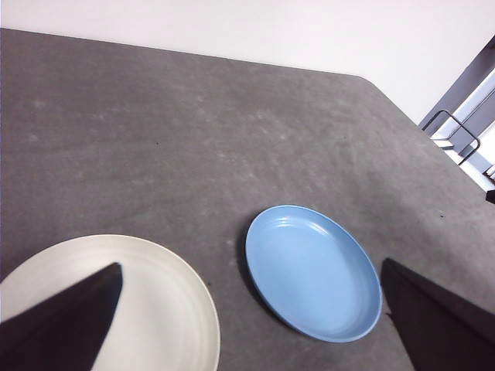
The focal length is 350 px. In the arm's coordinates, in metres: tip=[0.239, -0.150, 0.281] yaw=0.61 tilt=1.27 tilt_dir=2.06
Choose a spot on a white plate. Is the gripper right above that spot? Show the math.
White plate: pixel (165, 328)
Going straight down, the gripper lands: below the image
Gap right in the image ≈ 0.000 m
Gap up in the image ≈ 0.108 m
Image right, in the arm's axes = (cos(yaw), sin(yaw)) = (cos(0.61), sin(0.61)) = (0.820, 0.573)
Image up, in the arm's axes = (-sin(yaw), cos(yaw)) = (-0.573, 0.820)
Move = gap right × image right + gap up × image up = 0.000 × (0.820, 0.573) + 0.108 × (-0.573, 0.820) = (-0.062, 0.089) m
Target = tip + move = (0.239, -0.150) + (-0.062, 0.089) = (0.177, -0.061) m
Length of the move = √((-0.062)² + 0.089²) = 0.108 m
Lined up (within 0.02 m)? 0.108 ≥ 0.02, so no
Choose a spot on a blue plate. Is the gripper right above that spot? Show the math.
Blue plate: pixel (313, 273)
Going straight down, the gripper lands: below the image
Gap right in the image ≈ 0.179 m
Gap up in the image ≈ 0.216 m
Image right, in the arm's axes = (cos(yaw), sin(yaw)) = (cos(0.61), sin(0.61)) = (0.820, 0.573)
Image up, in the arm's axes = (-sin(yaw), cos(yaw)) = (-0.573, 0.820)
Move = gap right × image right + gap up × image up = 0.179 × (0.820, 0.573) + 0.216 × (-0.573, 0.820) = (0.023, 0.280) m
Target = tip + move = (0.239, -0.150) + (0.023, 0.280) = (0.262, 0.130) m
Length of the move = √(0.023² + 0.280²) = 0.281 m
Lined up (within 0.02 m)? 0.281 ≥ 0.02, so no
